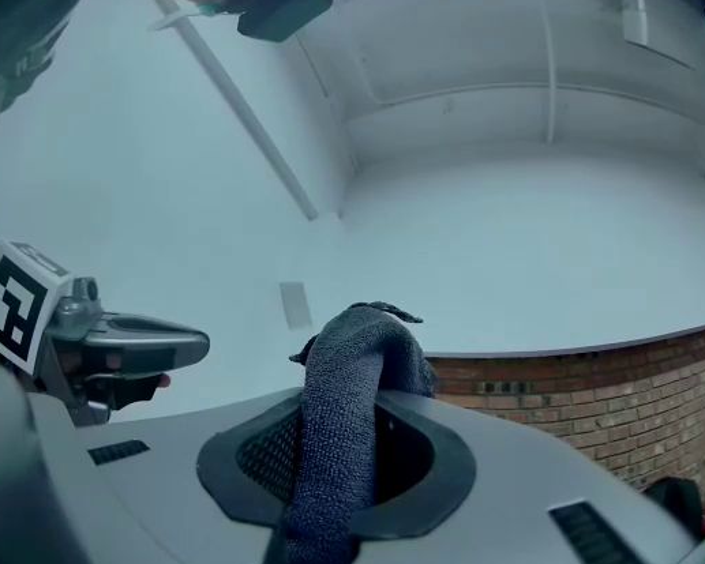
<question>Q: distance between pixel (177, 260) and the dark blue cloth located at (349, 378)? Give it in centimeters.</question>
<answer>74</answer>
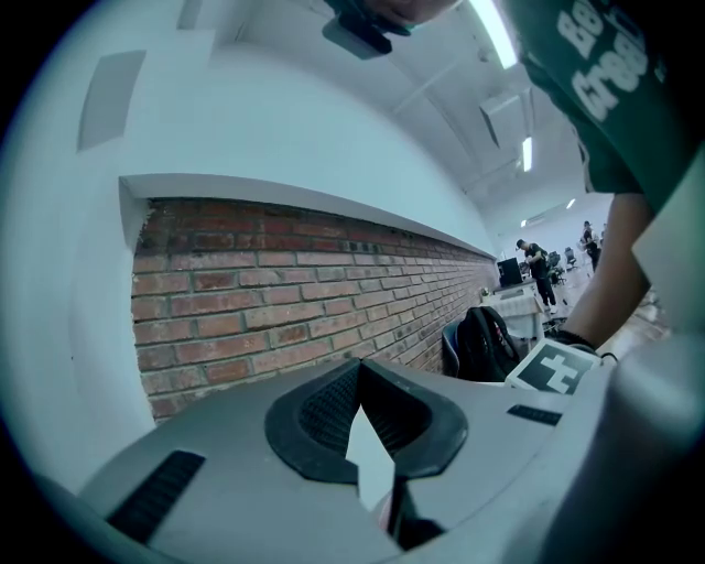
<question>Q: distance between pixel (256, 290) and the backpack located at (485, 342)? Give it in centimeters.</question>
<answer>107</answer>
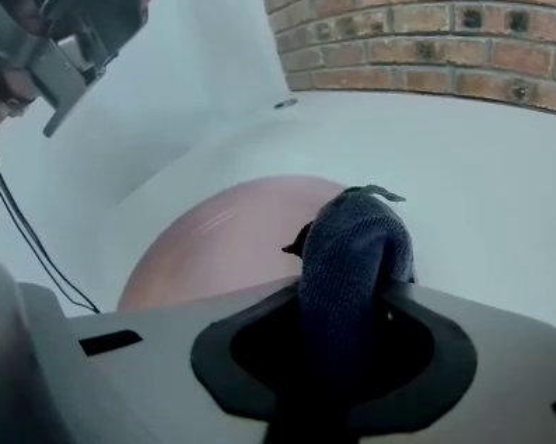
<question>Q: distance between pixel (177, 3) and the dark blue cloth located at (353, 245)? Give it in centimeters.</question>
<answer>62</answer>
